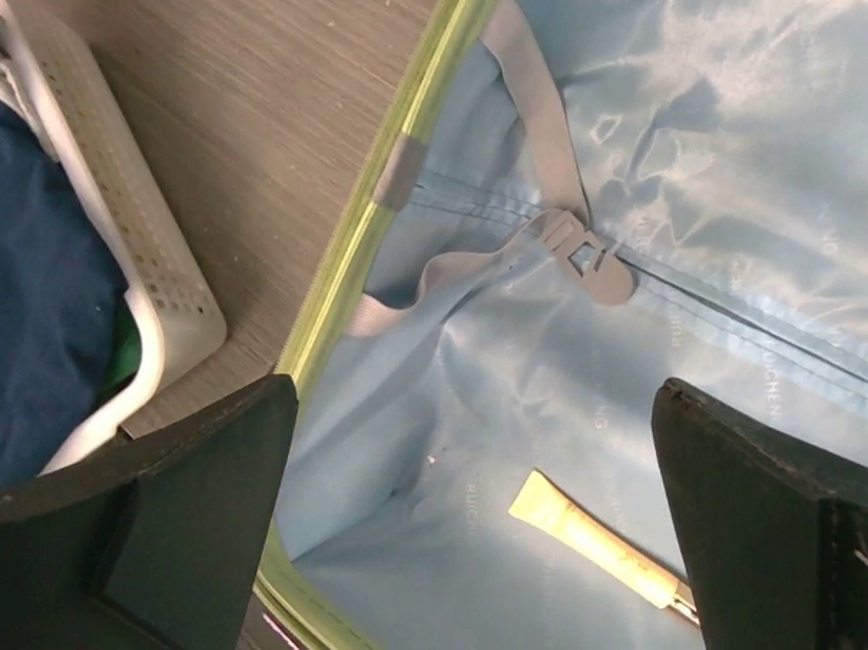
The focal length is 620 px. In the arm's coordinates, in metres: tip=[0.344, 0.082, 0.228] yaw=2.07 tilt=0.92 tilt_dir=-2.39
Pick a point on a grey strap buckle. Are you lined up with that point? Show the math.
Grey strap buckle: at (600, 274)
Where the gripper would land, going straight down: (589, 348)
Error right in the image ≈ 0.007 m
Error up in the image ≈ 0.040 m
Image right, in the arm's axes = (cos(yaw), sin(yaw)) = (cos(2.07), sin(2.07)) = (-0.479, 0.878)
Image up, in the arm's axes = (-sin(yaw), cos(yaw)) = (-0.878, -0.479)
Move = error right * image right + error up * image up = 0.007 * (-0.479, 0.878) + 0.040 * (-0.878, -0.479) = (-0.038, -0.013) m
New position = tip + move = (0.344, 0.082) + (-0.038, -0.013) = (0.306, 0.069) m
Length of the move = sqrt((-0.038)^2 + (-0.013)^2) = 0.040 m
Lined up (within 0.02 m)? 0.040 >= 0.02, so no
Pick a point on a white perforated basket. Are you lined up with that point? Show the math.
White perforated basket: at (178, 319)
Where the gripper would land, going straight down: (589, 348)
Error right in the image ≈ -0.240 m
Error up in the image ≈ 0.015 m
Image right, in the arm's axes = (cos(yaw), sin(yaw)) = (cos(2.07), sin(2.07)) = (-0.479, 0.878)
Image up, in the arm's axes = (-sin(yaw), cos(yaw)) = (-0.878, -0.479)
Move = error right * image right + error up * image up = -0.240 * (-0.479, 0.878) + 0.015 * (-0.878, -0.479) = (0.102, -0.218) m
New position = tip + move = (0.344, 0.082) + (0.102, -0.218) = (0.446, -0.136) m
Length of the move = sqrt(0.102^2 + (-0.218)^2) = 0.241 m
Lined up (within 0.02 m)? 0.241 >= 0.02, so no
